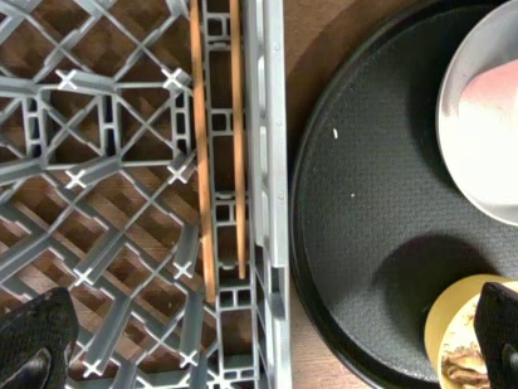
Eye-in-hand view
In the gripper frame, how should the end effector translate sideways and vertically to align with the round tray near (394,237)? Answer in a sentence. The alignment correction needed for the round tray near (394,237) in the gripper's frame is 96 mm right and 133 mm down.
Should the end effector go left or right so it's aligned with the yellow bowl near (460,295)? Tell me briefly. From what I can see, right.
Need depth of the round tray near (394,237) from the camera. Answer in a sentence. It's about 340 mm away.
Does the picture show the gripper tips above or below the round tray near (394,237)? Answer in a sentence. The gripper tips appear below the round tray near (394,237) in the picture.
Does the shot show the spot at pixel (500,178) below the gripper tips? No.
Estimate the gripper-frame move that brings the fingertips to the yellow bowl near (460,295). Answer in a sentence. You'd move 147 mm right, 167 mm down and 177 mm forward.
